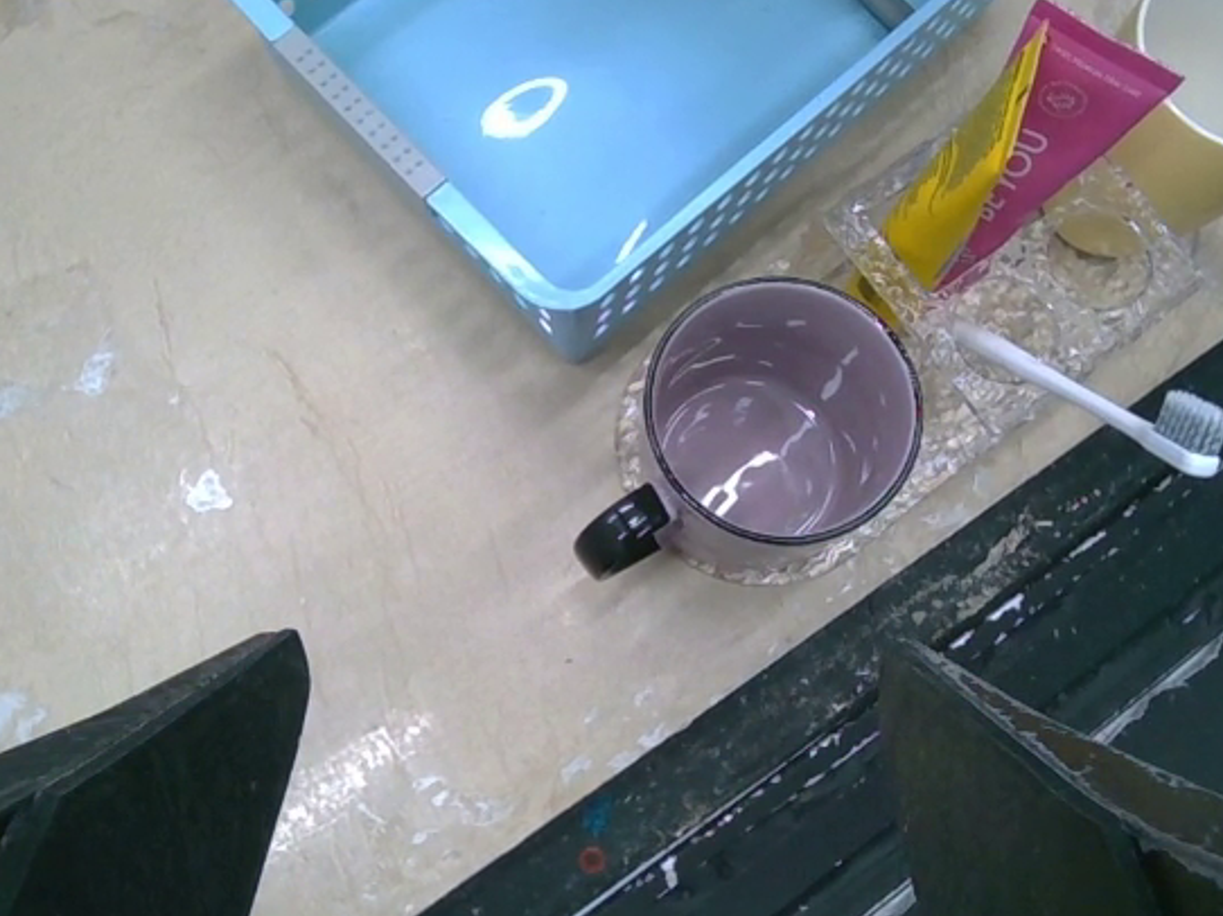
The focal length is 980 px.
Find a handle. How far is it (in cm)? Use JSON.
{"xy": [614, 544], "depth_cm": 31.1}
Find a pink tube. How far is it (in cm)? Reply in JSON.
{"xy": [1100, 84], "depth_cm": 27.8}
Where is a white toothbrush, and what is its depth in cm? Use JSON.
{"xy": [1185, 434], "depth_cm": 24.4}
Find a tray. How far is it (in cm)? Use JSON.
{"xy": [587, 93], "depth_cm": 42.7}
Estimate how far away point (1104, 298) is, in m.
0.416
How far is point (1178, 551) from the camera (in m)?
0.400
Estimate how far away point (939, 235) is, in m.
0.312
